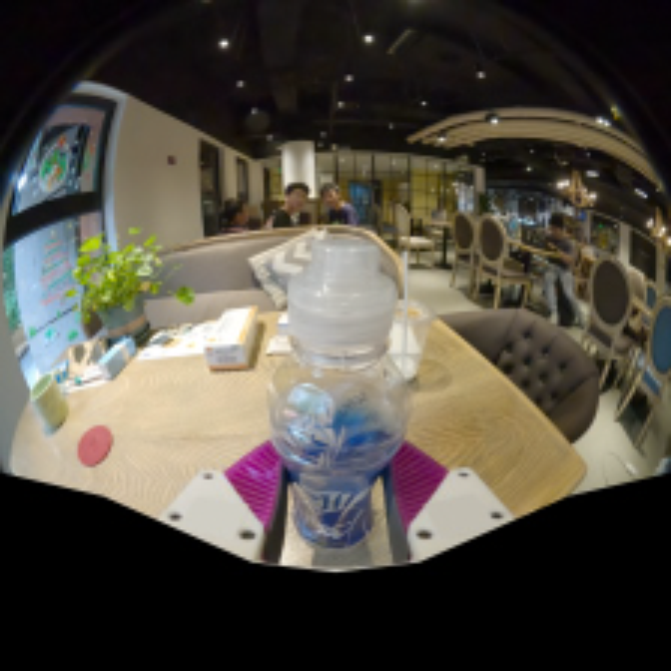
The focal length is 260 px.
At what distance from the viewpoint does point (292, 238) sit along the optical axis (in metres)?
1.45

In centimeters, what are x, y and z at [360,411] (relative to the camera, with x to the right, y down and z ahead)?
(0.8, 2.6, 8.4)

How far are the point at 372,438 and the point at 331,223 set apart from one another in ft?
8.90

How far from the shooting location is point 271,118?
3346 mm

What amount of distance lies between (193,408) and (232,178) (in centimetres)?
511.7

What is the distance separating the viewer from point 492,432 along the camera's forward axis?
27.5 centimetres

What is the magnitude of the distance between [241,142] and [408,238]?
377.8 centimetres

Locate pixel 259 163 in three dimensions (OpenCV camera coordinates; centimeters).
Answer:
(-175.4, -383.9, 476.8)

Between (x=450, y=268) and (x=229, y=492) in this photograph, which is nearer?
(x=229, y=492)

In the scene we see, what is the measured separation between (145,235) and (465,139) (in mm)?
5790

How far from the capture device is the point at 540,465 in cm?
20.9

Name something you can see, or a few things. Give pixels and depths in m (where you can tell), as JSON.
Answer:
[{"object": "bench", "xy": [181, 420], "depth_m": 0.306}, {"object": "grey chair", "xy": [534, 360], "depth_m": 0.625}, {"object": "clear water bottle", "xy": [336, 375]}, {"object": "small red disc", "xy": [94, 444]}, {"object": "potted plant", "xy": [121, 277], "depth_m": 0.425}]

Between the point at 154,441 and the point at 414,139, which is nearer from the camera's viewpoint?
the point at 154,441

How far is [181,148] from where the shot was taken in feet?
6.78

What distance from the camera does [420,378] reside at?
1.265ft

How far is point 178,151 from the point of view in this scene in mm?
2025

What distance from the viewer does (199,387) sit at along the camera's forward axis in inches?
14.68
